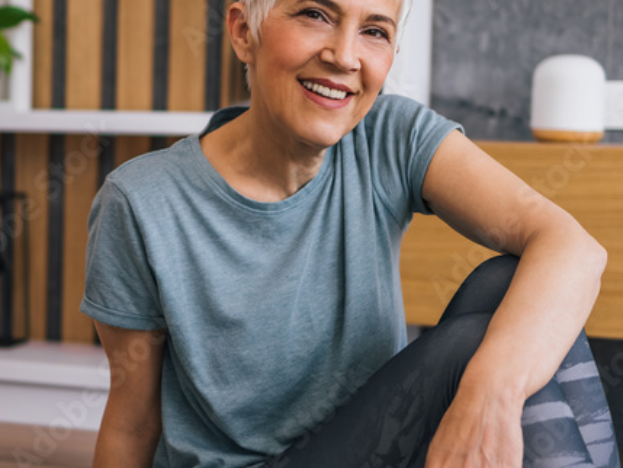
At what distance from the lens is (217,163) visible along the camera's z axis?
143 centimetres

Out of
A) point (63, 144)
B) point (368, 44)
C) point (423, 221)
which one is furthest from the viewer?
point (63, 144)

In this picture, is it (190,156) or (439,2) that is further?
(439,2)

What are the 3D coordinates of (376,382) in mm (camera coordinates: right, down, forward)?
(66, 152, 1261)

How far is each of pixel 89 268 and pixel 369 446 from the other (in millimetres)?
407

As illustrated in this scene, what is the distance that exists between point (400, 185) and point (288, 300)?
0.19 meters

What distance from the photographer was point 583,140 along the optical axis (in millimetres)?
2548

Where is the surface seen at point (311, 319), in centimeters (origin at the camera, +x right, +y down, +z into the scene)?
(0, 10, 142)

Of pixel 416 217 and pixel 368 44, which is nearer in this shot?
pixel 368 44

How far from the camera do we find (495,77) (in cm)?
278

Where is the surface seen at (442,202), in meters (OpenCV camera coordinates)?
(0.15, -0.04, 1.41)

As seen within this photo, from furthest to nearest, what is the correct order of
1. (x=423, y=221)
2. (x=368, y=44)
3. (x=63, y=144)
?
(x=63, y=144) → (x=423, y=221) → (x=368, y=44)

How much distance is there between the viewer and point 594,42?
2735 millimetres

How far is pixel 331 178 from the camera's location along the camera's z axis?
1.44 meters

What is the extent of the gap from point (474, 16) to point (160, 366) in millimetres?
1583

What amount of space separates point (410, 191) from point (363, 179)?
6 centimetres

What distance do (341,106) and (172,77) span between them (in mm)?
1698

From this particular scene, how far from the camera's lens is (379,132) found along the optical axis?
4.76ft

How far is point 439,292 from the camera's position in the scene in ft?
8.27

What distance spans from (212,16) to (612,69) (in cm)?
93

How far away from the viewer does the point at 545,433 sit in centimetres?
114

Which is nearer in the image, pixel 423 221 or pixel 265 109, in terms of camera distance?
pixel 265 109

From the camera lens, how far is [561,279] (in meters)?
1.24
